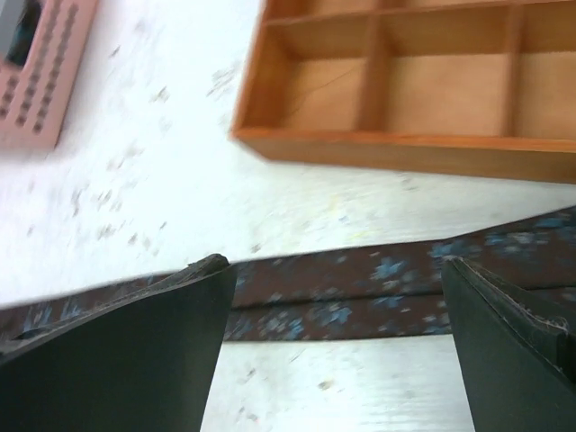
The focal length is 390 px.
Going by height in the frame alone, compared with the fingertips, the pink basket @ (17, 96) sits higher.
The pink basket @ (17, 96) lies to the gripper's left.
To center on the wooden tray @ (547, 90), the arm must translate right.
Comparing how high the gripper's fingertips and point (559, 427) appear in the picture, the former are higher.
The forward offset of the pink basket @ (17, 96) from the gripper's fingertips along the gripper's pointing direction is 23.1 cm.
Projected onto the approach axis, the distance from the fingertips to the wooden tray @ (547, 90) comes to 13.6 cm.
